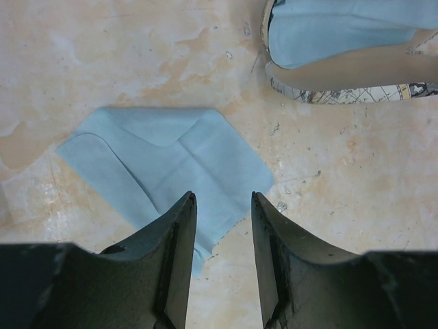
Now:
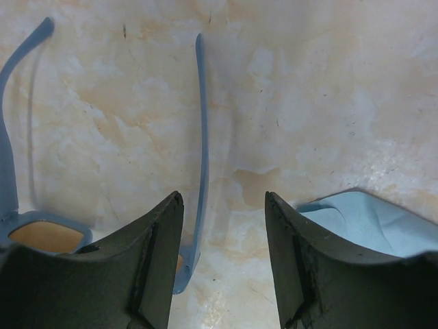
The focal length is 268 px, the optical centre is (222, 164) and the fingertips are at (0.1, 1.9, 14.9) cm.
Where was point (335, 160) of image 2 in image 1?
[65, 94]
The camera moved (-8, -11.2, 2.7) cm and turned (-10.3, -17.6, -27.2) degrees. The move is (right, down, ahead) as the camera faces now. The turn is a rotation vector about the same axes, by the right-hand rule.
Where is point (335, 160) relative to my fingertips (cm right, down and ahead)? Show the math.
Match in image 1: (65, 94)
Lens distortion: small
With the camera's turn undone = (65, 94) rotated by (10.3, 17.6, 27.2) degrees = (208, 5)
Disparity in y = 5 - 160 = -155 px
Pixels from centre = 5 - 164 = -159 px
Depth = (focal length * move down - pixels from centre * move ahead) / disparity = (268 * (-11.2) - (-159) * 2.7) / (-155) = (-3001.6 - (-429.3)) / (-155) = -2572.3 / (-155) = 16.6 cm
Right of the camera = (x - centre x) * depth / focal length = (335 - 222) * 16.6 / 268 = 7.0 cm
Down from the camera = (y - centre y) * depth / focal length = (160 - 164) * 16.6 / 268 = -0.2 cm
From the fingertips = (right, down, depth) - fingertips = (7.0, -0.2, 16.6) - (0.1, 1.9, 14.9) = (6.9, -2.1, 1.7) cm
Between the fingers? no
